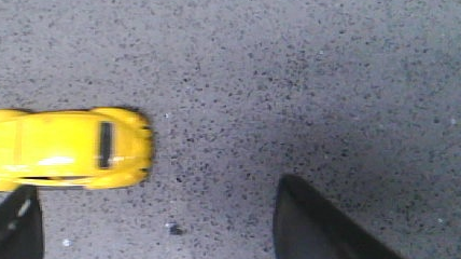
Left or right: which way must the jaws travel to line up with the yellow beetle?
left
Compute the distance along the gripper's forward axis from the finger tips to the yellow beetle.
about 16cm
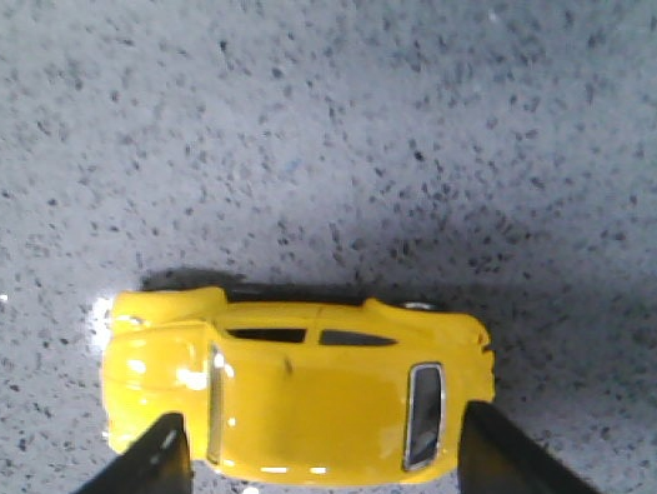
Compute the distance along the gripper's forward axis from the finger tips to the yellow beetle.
about 2cm
